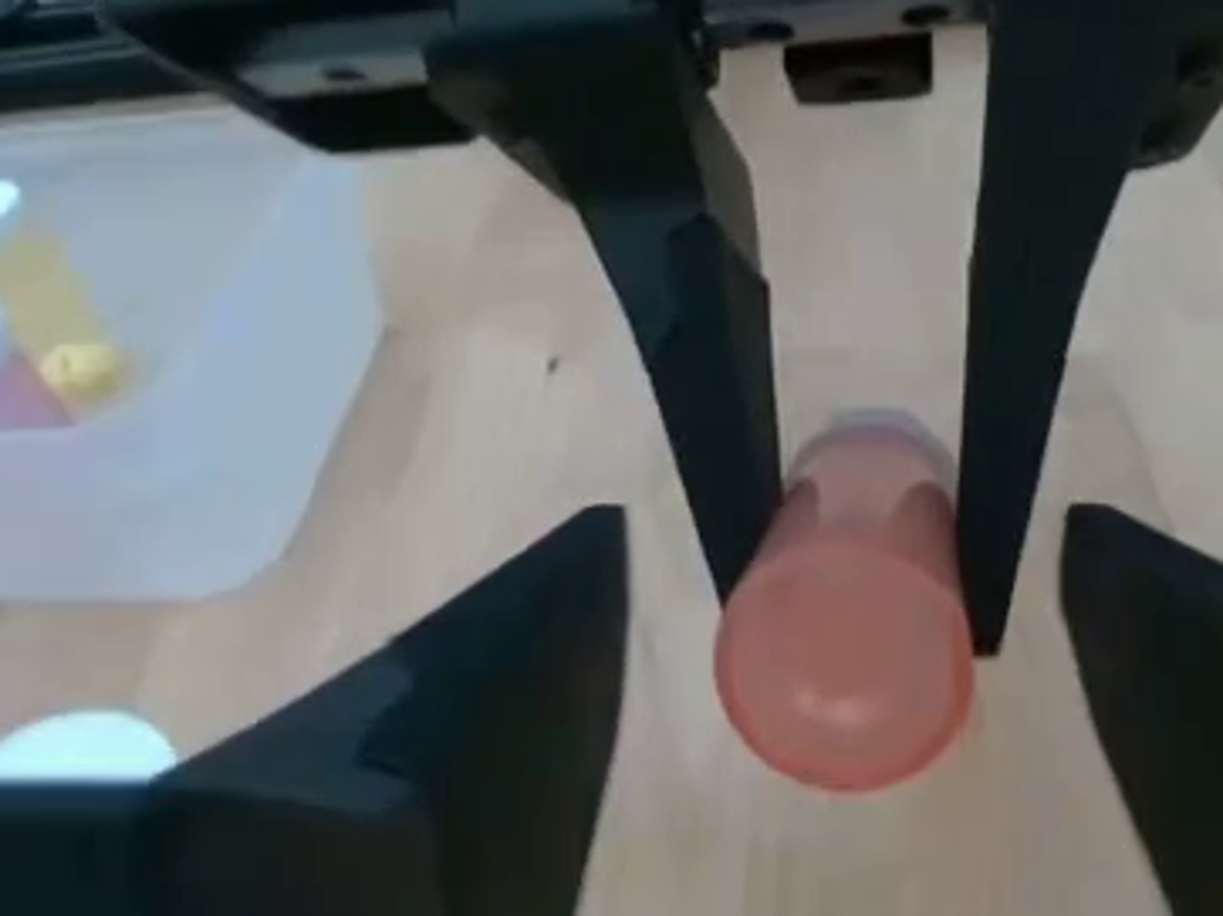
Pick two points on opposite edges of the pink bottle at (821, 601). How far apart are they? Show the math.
True size ~ 2.1 cm
Edge pixels: (728, 601), (961, 601)
Apparent size = 961 - 728 = 233 px
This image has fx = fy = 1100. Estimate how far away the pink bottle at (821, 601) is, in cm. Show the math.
Distance from the camera = focal length * true size / apparent size = 1100 * 2.1 / 233 = 9.9 cm
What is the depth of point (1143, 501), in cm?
25.0
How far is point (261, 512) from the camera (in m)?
0.260
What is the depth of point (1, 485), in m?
0.230
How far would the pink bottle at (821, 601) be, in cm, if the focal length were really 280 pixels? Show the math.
Distance from the camera = focal length * true size / apparent size = 280 * 2.1 / 233 = 2.5 cm
